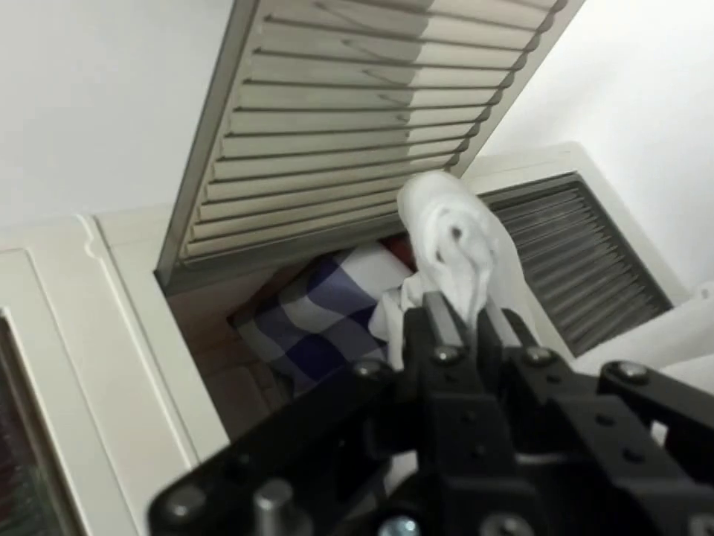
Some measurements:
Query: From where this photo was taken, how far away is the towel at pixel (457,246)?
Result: around 16.8 centimeters
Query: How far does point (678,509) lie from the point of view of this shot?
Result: around 7.5 centimeters
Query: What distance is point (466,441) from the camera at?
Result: around 9.2 centimeters
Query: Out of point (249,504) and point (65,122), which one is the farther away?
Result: point (65,122)
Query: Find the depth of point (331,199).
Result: around 30.1 centimeters
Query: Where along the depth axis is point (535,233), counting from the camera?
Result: around 44.8 centimeters
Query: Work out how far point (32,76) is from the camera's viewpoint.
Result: around 50.3 centimeters
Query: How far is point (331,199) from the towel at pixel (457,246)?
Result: around 14.4 centimeters
